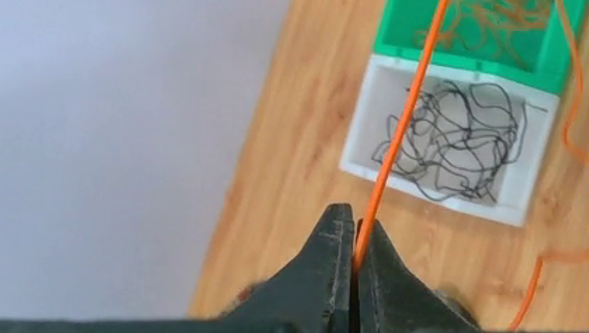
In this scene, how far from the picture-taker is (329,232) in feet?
0.414

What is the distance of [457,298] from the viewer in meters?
0.583

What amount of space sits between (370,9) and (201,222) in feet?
1.179

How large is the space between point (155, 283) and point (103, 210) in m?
0.138

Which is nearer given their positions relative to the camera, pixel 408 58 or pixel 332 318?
pixel 332 318

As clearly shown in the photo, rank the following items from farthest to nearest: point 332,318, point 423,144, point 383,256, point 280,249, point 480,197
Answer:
point 280,249 > point 423,144 > point 480,197 > point 383,256 > point 332,318

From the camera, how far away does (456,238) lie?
0.594 metres

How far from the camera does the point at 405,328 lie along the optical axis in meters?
0.079

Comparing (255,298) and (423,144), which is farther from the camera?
(423,144)

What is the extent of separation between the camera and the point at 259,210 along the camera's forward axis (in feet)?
2.611

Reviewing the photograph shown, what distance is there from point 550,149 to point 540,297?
134 mm

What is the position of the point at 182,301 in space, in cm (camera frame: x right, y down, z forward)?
(-15.1, 18.4, 85.7)

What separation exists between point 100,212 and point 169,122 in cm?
13.1

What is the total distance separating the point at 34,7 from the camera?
61.6 centimetres

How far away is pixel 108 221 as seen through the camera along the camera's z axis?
2.437 ft

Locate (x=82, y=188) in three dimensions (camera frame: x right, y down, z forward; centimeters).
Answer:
(-23.6, 2.5, 70.9)

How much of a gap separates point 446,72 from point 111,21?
365 millimetres

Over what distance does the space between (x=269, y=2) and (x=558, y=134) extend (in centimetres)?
41.8

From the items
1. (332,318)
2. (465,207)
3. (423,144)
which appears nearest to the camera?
(332,318)

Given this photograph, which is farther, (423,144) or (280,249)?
(280,249)

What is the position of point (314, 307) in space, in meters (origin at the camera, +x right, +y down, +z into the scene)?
(0.003, 0.020, 0.088)

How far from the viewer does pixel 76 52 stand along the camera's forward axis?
655 mm

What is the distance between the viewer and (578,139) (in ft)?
1.706
